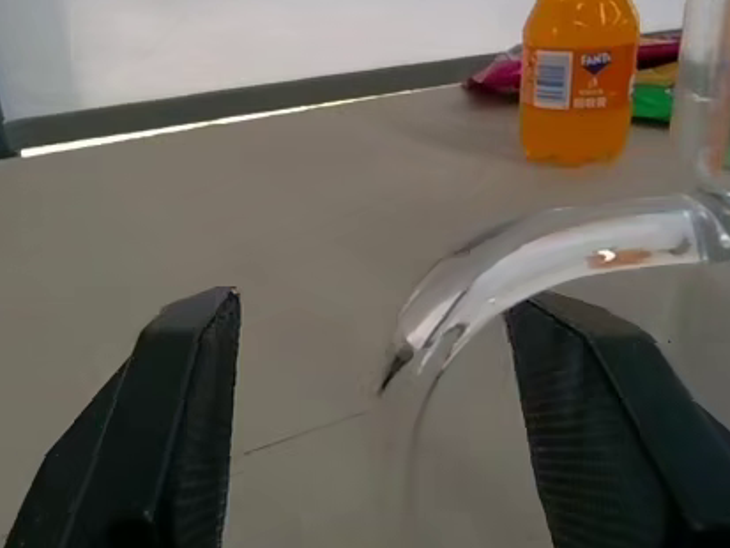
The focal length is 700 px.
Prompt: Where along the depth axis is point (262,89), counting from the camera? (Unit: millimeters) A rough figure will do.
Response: 691

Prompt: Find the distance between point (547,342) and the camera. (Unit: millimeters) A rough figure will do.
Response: 88

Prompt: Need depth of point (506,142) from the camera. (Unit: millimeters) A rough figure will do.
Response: 458

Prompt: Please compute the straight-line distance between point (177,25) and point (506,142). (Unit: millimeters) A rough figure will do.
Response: 360

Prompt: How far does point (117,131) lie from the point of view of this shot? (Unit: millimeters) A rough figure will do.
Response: 642

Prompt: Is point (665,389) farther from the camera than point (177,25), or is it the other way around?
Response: point (177,25)

